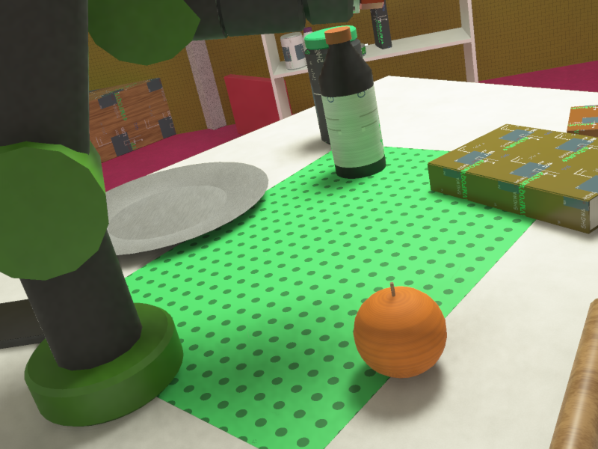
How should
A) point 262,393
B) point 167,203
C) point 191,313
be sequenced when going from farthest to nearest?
point 167,203, point 191,313, point 262,393

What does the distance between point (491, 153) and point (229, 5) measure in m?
0.345

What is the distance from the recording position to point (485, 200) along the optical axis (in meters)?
0.670

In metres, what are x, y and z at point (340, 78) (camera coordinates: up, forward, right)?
(0.168, 0.757, 0.048)

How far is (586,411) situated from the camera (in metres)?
0.365

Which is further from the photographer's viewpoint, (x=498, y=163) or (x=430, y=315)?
(x=498, y=163)

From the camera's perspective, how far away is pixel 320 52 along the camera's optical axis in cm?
87.1

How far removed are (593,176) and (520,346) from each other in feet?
0.741

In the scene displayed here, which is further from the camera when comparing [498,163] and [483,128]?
[483,128]

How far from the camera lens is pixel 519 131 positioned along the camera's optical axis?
74.8 centimetres

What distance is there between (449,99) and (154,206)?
1.586ft

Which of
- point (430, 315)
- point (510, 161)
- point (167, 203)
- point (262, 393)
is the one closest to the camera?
point (430, 315)

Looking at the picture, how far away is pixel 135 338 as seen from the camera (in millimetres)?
505

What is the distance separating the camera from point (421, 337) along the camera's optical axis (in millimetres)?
428

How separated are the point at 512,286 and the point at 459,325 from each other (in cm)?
6.5

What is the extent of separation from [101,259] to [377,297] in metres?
0.197

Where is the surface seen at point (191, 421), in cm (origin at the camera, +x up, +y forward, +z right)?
(-13.9, 46.4, -7.5)

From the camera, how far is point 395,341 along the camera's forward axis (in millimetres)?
428

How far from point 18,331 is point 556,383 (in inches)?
18.41

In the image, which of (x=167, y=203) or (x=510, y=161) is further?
(x=167, y=203)

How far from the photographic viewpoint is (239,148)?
39.94 inches

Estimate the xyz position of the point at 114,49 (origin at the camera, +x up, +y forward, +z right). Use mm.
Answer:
(130, 490, -137)

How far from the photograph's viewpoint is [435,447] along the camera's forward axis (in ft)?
1.303
